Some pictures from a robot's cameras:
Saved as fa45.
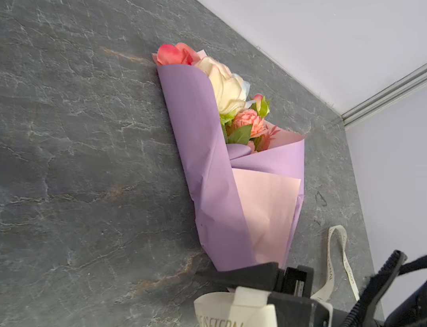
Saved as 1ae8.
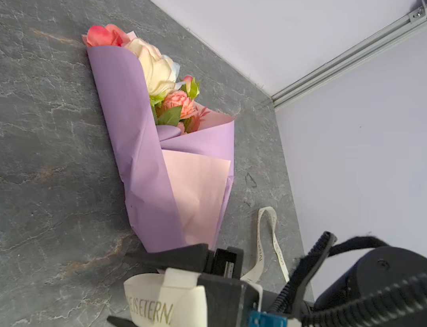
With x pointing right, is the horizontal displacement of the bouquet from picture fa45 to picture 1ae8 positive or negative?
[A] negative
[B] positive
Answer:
A
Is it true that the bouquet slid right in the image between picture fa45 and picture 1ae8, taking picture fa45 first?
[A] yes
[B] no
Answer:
B
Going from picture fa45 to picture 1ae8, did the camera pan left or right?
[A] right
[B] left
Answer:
A
